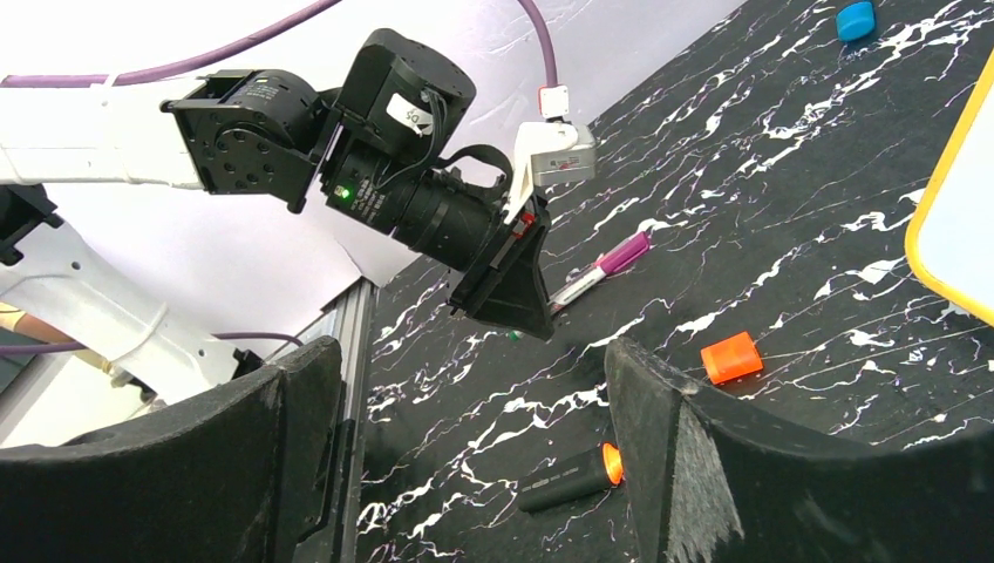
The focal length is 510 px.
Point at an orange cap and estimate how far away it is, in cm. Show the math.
Location: (733, 360)
Endpoints: (705, 369), (755, 349)
Apparent span = √((755 - 705)² + (369 - 349)²) = 54 px
True span ≈ 3.2 cm
Depth = focal length × true span / apparent span = 510 × 3.2 / 54 = 30.2 cm
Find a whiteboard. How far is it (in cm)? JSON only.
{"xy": [951, 229], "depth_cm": 24.7}
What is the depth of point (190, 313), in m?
0.807
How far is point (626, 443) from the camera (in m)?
0.126
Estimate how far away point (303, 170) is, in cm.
30.3
